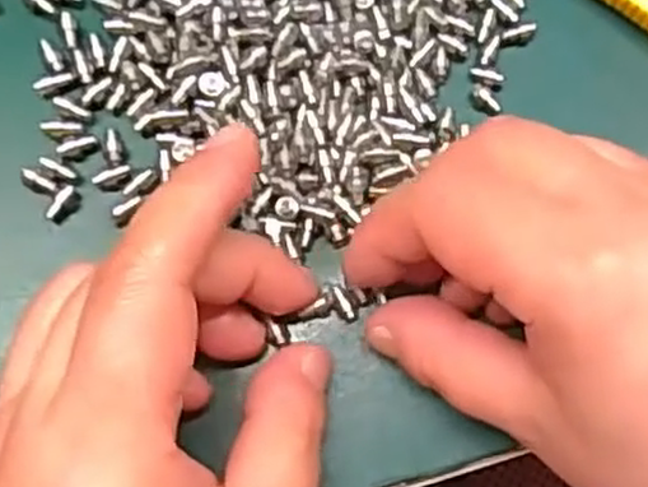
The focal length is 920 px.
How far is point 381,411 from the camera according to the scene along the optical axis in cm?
24.1

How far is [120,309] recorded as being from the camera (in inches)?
7.41

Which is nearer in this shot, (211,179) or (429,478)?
(211,179)

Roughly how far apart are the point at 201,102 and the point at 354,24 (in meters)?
0.047

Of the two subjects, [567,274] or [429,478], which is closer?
[567,274]

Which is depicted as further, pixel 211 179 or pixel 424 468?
pixel 424 468

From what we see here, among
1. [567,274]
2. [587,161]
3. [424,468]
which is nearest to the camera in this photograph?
[567,274]

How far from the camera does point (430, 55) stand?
10.19 inches

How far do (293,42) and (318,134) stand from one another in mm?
26

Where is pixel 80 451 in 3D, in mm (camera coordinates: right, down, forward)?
(-45, 40, 184)

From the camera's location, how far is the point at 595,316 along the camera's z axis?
6.94 inches

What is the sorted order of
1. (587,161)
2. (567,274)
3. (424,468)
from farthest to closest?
1. (424,468)
2. (587,161)
3. (567,274)

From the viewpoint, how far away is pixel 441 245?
0.650 ft

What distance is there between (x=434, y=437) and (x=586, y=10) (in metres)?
0.130

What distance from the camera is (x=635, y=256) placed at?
0.580ft

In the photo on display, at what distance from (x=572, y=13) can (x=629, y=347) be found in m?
0.125

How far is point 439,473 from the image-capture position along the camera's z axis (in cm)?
23.7

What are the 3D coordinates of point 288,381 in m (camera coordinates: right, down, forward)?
(-0.007, 0.034, 0.224)

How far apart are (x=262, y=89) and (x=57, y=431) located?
0.109 m

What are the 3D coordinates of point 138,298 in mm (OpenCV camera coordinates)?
(-35, 11, 189)

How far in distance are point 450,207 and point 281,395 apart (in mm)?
63

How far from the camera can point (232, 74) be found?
254 millimetres

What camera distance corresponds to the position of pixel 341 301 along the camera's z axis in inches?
9.56
